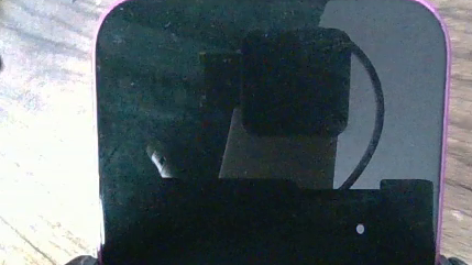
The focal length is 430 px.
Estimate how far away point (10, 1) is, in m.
0.319
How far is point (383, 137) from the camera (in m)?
0.086
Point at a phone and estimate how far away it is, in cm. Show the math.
Pixel: (271, 123)
Endpoints: (100, 191), (441, 191)
Size in pixels = 441 - 100 = 341 px
Physical size ≈ 7.0 cm
Depth = focal length × physical size / size in pixels = 430 × 7.0 / 341 = 8.8 cm
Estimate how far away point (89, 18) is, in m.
0.270
